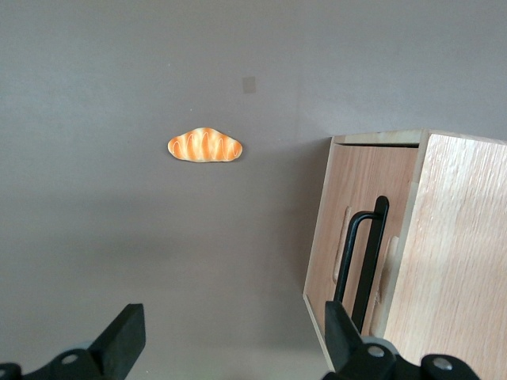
> need width of the roll
6.2 centimeters or so.
> What's the physical length of the roll?
I'd guess 13.7 centimeters.
> The cabinet or the roll: which one is farther away from the camera?
That's the roll.
